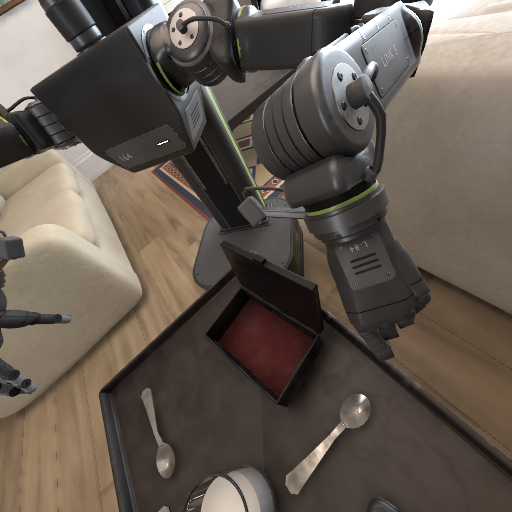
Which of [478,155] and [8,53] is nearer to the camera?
[478,155]

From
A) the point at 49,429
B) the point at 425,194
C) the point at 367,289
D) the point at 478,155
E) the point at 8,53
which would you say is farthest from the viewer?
the point at 8,53

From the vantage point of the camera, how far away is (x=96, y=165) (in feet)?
9.57

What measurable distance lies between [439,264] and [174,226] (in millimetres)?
1528

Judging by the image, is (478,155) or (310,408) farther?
(478,155)

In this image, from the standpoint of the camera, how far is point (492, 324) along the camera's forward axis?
73.6 cm

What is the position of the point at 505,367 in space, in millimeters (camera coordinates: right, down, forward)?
(706, 315, 673)

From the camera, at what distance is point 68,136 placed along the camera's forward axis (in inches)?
22.39

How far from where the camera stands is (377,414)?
12.14 inches

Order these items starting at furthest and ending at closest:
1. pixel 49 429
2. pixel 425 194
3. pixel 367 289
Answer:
pixel 49 429 → pixel 425 194 → pixel 367 289

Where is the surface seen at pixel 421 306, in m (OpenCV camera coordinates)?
(0.132, 0.040, 0.191)

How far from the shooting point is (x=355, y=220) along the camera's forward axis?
0.551 feet

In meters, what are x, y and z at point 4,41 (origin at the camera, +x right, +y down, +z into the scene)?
(-2.230, -1.902, 2.110)

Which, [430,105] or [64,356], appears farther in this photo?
[64,356]

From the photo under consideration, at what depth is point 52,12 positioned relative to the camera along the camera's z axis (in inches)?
15.95

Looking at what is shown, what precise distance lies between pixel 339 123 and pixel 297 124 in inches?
1.00

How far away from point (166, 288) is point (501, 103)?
56.12 inches

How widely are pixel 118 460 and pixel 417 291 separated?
50.8 cm

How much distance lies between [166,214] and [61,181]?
85.3 centimetres

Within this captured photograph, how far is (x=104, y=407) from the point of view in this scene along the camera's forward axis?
1.461 ft

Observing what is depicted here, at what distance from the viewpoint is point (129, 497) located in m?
0.36

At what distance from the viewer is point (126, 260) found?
155.4cm

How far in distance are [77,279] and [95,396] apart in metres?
0.57
